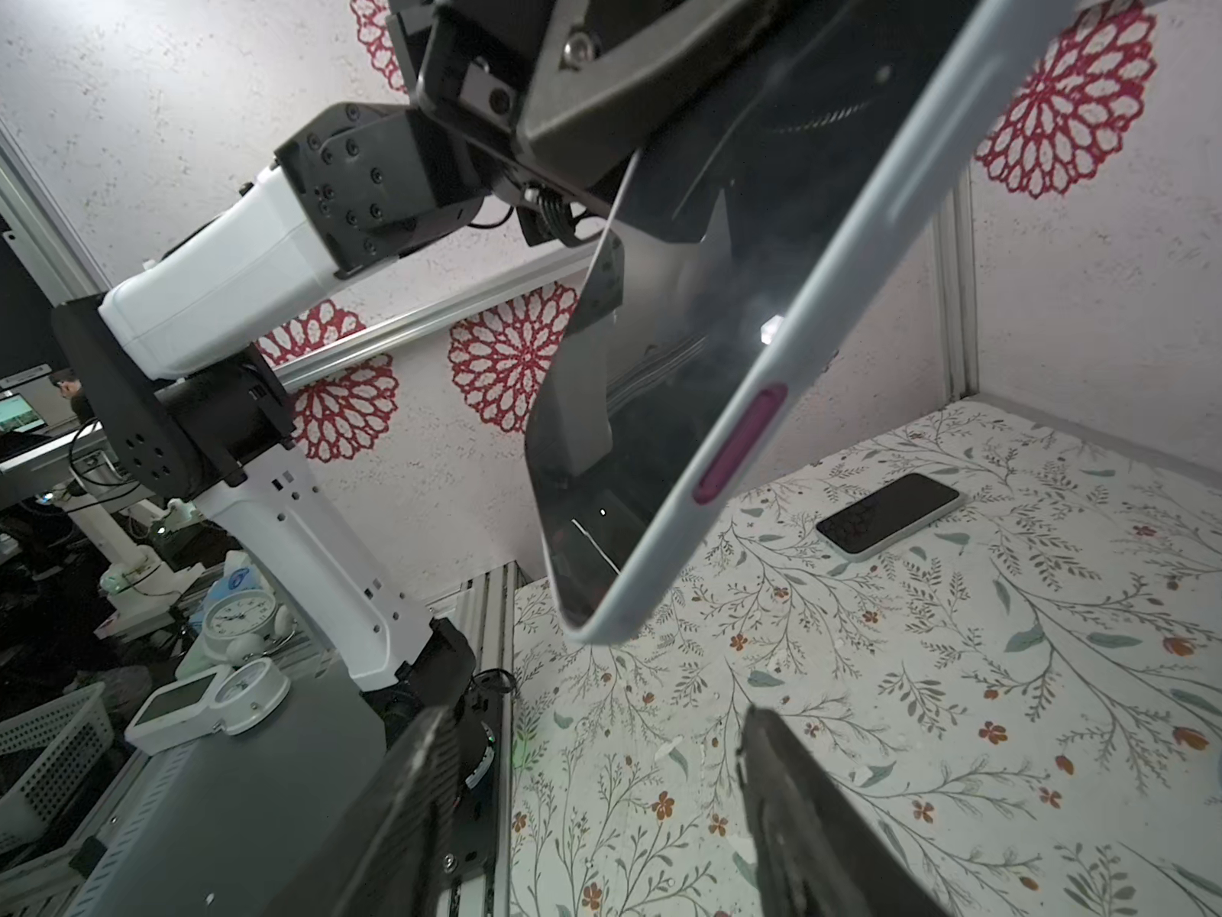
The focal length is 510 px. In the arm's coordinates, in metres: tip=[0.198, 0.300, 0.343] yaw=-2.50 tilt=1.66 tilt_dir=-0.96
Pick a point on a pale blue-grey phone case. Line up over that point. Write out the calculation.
Pale blue-grey phone case: pixel (809, 319)
Going straight down, the gripper lands: below the picture
Gap right in the picture ≈ 0.050 m
Gap up in the picture ≈ -0.003 m
Picture right, in the arm's axes = (cos(yaw), sin(yaw)) = (cos(-2.50), sin(-2.50)) = (-0.801, -0.598)
Picture up, in the arm's axes = (-sin(yaw), cos(yaw)) = (0.598, -0.801)
Move = gap right × picture right + gap up × picture up = 0.050 × (-0.801, -0.598) + (-0.003) × (0.598, -0.801) = (-0.042, -0.027) m
Goal = tip + move = (0.198, 0.300) + (-0.042, -0.027) = (0.156, 0.273) m
Length of the move = √((-0.042)² + (-0.027)²) = 0.050 m
Lined up before moving (within 0.02 m)? 0.050 ≥ 0.02, so no
